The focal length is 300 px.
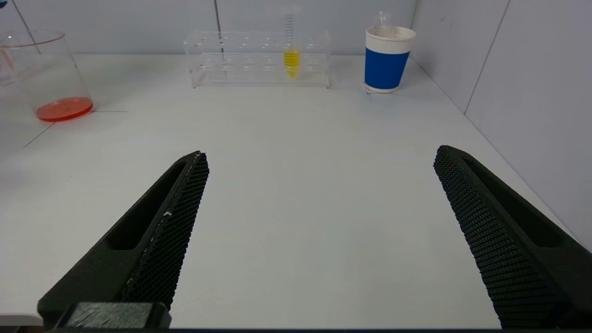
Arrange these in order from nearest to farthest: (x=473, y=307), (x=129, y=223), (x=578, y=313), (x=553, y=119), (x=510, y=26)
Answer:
(x=578, y=313)
(x=129, y=223)
(x=473, y=307)
(x=553, y=119)
(x=510, y=26)

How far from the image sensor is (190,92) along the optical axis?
0.50m

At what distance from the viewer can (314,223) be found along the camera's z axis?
10.99 inches

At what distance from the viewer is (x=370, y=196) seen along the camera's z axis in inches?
12.13

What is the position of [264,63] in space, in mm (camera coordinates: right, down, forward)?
(-58, -184, 518)

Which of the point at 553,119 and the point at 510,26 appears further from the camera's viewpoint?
the point at 510,26

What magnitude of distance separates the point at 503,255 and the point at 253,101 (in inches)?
17.14

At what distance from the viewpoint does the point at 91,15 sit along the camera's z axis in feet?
2.00

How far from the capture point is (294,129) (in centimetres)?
40.9

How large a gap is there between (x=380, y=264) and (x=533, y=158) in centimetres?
21.6

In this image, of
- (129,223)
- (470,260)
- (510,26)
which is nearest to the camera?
(129,223)

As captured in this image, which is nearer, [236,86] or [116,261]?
[116,261]

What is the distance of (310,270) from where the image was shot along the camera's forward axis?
0.24 m

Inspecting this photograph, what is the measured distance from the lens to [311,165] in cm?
34.8

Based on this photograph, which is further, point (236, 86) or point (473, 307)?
point (236, 86)

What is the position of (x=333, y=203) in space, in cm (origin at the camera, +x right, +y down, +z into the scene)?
(3.5, 3.3, 30.0)

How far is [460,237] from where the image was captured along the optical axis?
0.27 metres

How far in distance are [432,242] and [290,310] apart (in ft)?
0.45

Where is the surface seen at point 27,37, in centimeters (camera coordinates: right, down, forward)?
(-36.8, -18.1, 40.7)

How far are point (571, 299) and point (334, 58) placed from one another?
0.64 metres

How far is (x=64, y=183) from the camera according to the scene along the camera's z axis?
319mm

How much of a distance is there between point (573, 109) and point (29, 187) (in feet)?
1.77

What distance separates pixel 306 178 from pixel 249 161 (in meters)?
0.07
